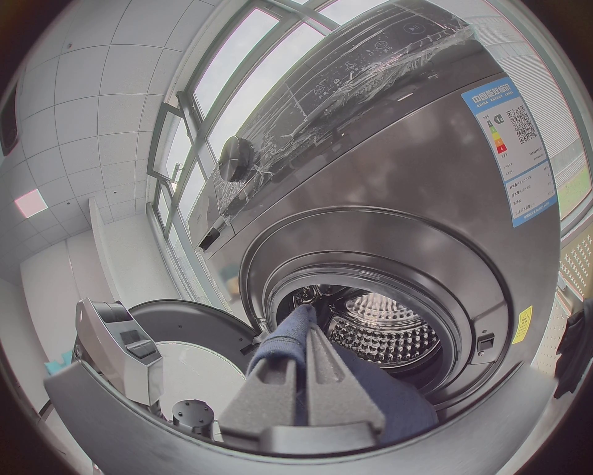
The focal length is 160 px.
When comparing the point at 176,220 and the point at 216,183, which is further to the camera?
the point at 176,220

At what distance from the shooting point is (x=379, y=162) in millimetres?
113

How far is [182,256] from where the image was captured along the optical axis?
2824 millimetres

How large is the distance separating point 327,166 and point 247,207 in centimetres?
12.3

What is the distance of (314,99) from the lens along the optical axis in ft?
0.38

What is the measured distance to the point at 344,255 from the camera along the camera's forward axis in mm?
169

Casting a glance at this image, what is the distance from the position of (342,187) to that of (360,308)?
0.51 metres

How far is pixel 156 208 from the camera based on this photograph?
3.07 meters

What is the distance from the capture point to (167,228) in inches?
113.53

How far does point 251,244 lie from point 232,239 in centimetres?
4.9

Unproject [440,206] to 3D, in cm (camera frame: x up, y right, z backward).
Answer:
(2.4, 11.2, -9.8)

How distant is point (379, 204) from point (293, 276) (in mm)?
142

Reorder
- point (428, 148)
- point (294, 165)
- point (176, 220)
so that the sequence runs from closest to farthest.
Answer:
point (428, 148) < point (294, 165) < point (176, 220)

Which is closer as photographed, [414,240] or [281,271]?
[414,240]

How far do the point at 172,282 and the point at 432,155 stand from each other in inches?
169.45

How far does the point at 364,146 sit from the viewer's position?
114 millimetres

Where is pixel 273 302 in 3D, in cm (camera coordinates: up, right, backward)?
(-11.2, -4.0, -26.4)

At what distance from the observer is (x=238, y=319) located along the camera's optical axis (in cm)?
32.2

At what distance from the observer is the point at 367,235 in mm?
146

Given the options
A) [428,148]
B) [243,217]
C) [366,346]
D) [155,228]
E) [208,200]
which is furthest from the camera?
[155,228]

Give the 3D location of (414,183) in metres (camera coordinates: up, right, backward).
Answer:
(0.041, 0.092, -0.104)

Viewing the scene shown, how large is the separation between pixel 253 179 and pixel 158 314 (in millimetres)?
322

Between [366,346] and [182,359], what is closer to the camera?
[182,359]
